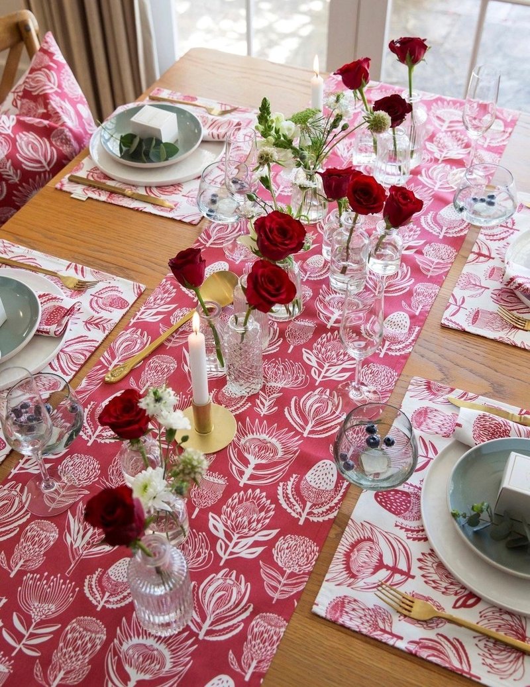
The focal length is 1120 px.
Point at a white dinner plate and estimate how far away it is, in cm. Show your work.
Location: (160, 172)
Edge pixels: (97, 164), (219, 157)
Apparent size = sqrt((219 - 97)^2 + (164 - 157)^2) = 122 px
Actual size ≈ 24.9 cm
Depth = focal length * actual size / apparent size = 1120 * 24.9 / 122 = 228.6 cm
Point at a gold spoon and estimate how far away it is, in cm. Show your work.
Location: (207, 292)
Edge pixels: (107, 383), (236, 275)
Apparent size = sqrt((236 - 107)^2 + (383 - 275)^2) = 168 px
Actual size ≈ 30.1 cm
Depth = focal length * actual size / apparent size = 1120 * 30.1 / 168 = 200.7 cm
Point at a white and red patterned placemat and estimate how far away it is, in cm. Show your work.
Location: (169, 191)
Edge pixels: (81, 197), (254, 111)
Apparent size = sqrt((254 - 81)^2 + (197 - 111)^2) = 193 px
Actual size ≈ 38.4 cm
Depth = focal length * actual size / apparent size = 1120 * 38.4 / 193 = 222.8 cm
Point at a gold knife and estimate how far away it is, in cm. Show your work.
Location: (120, 190)
Edge pixels: (68, 177), (174, 205)
Apparent size = sqrt((174 - 68)^2 + (205 - 177)^2) = 110 px
Actual size ≈ 21.9 cm
Depth = focal length * actual size / apparent size = 1120 * 21.9 / 110 = 223.0 cm
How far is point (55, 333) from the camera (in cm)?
195.2
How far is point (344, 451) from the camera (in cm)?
177.8
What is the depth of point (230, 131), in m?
2.360
